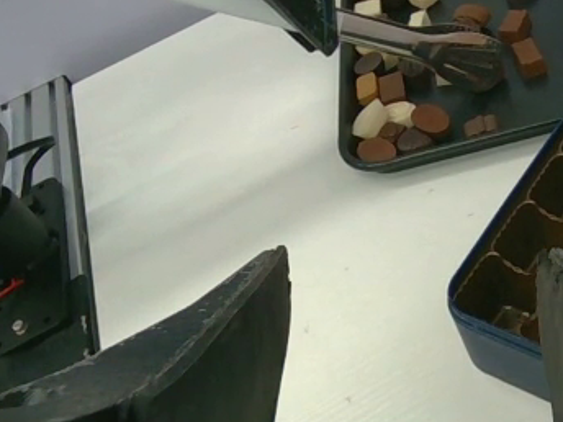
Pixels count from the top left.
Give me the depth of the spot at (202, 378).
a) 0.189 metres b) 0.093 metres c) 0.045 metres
b)

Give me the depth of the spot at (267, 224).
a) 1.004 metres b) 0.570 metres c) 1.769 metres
b)

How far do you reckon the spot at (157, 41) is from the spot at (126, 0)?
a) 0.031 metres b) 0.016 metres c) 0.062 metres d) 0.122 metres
c)

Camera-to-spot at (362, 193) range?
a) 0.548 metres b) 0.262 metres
a)

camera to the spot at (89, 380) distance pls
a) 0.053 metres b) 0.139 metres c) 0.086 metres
c)

